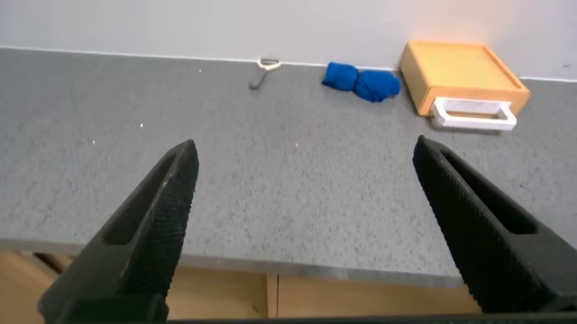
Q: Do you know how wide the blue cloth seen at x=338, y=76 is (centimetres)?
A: 7.1
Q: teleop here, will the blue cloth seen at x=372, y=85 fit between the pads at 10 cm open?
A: Yes
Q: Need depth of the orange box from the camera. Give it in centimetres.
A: 62.6
